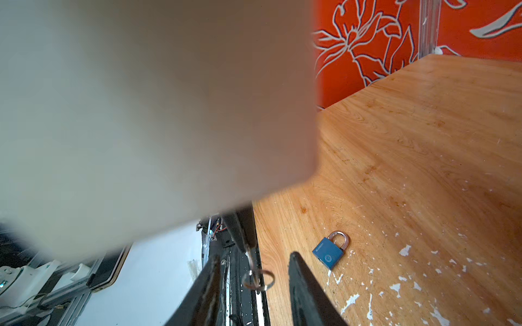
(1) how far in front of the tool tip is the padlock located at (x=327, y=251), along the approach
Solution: roughly 14.5 cm
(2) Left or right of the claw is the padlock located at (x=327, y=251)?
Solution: right
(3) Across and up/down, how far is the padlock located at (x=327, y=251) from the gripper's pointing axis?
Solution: right: 12.4 cm, down: 18.4 cm
